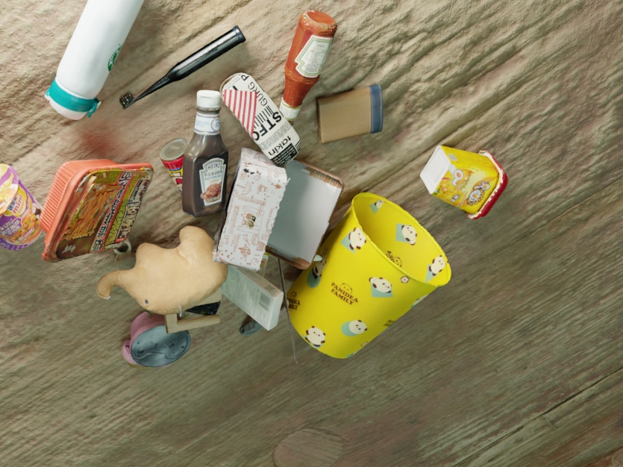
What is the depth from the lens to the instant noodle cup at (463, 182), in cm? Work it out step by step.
Opposite edges: (430, 156), (498, 197)
Actual size across the view ≈ 15.2 cm
Size in pixels = √((498 − 430)² + (197 − 156)²) = 79 px
Focal length ≈ 680 px
Depth = focal length × actual size / size in pixels = 680 × 15.2 / 79 = 130.8 cm
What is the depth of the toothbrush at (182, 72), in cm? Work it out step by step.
Opposite edges: (121, 106), (242, 32)
Actual size across the view ≈ 21.2 cm
Size in pixels = √((242 − 121)² + (106 − 32)²) = 142 px
Depth = focal length × actual size / size in pixels = 680 × 21.2 / 142 = 101.5 cm
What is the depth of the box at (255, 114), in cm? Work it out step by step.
Opposite edges: (229, 77), (293, 158)
Actual size across the view ≈ 16.5 cm
Size in pixels = √((293 − 229)² + (158 − 77)²) = 103 px
Depth = focal length × actual size / size in pixels = 680 × 16.5 / 103 = 108.9 cm
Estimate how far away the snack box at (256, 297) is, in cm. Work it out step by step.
Opposite edges: (227, 274), (279, 314)
Actual size across the view ≈ 12.2 cm
Size in pixels = √((279 − 227)² + (314 − 274)²) = 66 px
Depth = focal length × actual size / size in pixels = 680 × 12.2 / 66 = 125.7 cm
